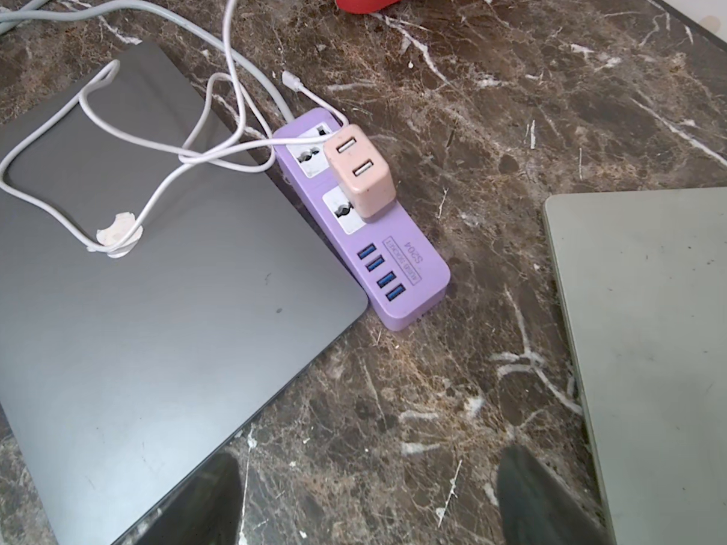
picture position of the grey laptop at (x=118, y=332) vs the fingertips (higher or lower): higher
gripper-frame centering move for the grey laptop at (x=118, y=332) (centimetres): left by 16.4 / down by 7.9
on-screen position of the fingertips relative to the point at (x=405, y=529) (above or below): above
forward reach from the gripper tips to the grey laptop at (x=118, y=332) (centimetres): 14.5
